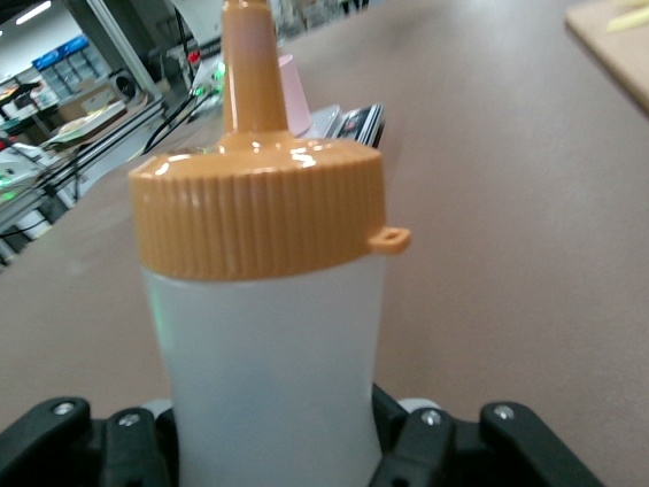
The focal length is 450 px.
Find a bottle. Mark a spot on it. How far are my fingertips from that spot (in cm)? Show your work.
Where the fingertips would meet: pixel (304, 375), depth ≈ 16.4 cm
Bottle: pixel (265, 239), depth ≈ 9.0 cm
Forward = object depth - fingertip depth = 9.0 - 16.4 = -7.4 cm
Right of the fingertips ≈ -0.3 cm
Down from the fingertips ≈ -5.4 cm
Straight-line distance = sqrt(forward^2 + right^2 + down^2) = sqrt((-7.4)^2 + (-0.3)^2 + (-5.4)^2) = 9.2 cm
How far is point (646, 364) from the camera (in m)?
0.191
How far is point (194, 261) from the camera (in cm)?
9.3
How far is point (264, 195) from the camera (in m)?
0.089
